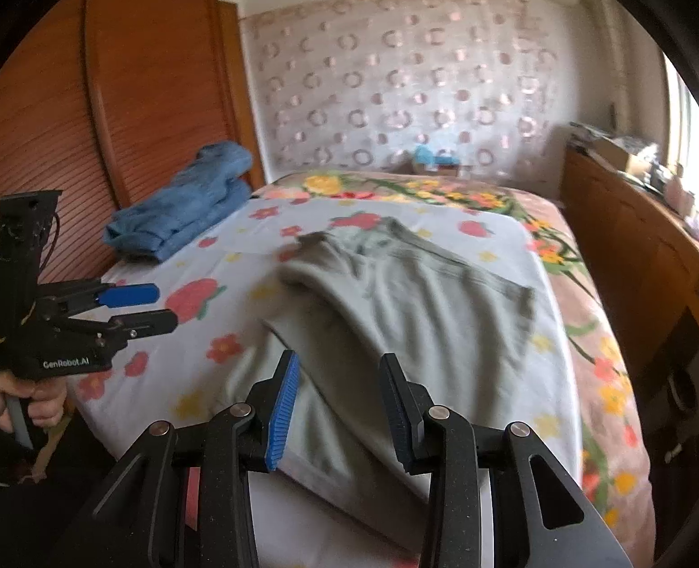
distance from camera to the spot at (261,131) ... 206.2 cm
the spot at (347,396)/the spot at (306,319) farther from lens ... The spot at (306,319)
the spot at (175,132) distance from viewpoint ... 84.8 cm
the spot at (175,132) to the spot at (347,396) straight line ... 120.3 cm
